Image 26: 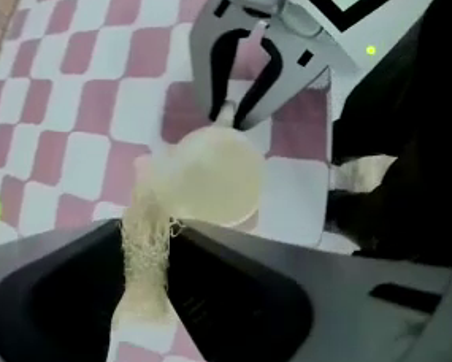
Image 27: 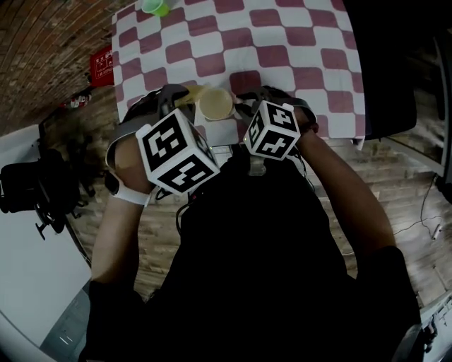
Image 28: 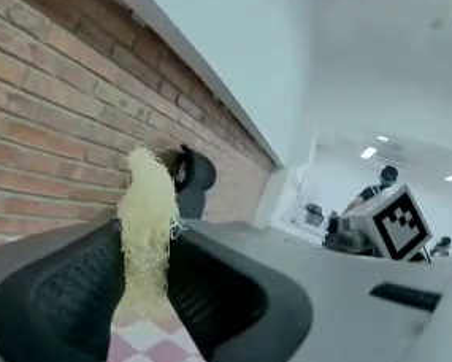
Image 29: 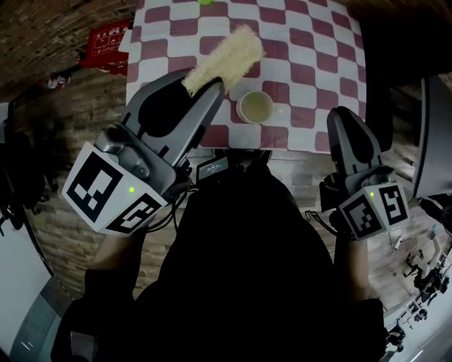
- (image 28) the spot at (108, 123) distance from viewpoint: 24.7 in.
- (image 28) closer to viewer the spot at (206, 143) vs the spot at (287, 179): The spot at (206, 143).
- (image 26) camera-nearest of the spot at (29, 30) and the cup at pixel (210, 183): The cup at pixel (210, 183).
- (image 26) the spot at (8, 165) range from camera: 12.3 in.
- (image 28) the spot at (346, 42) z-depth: 110.4 in.
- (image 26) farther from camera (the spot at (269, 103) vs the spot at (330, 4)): The spot at (269, 103).
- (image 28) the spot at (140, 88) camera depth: 27.0 in.
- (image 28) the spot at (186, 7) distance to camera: 21.3 in.
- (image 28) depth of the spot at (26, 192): 18.5 in.
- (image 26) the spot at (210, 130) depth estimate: 7.9 in.
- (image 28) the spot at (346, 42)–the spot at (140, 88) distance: 124.6 in.
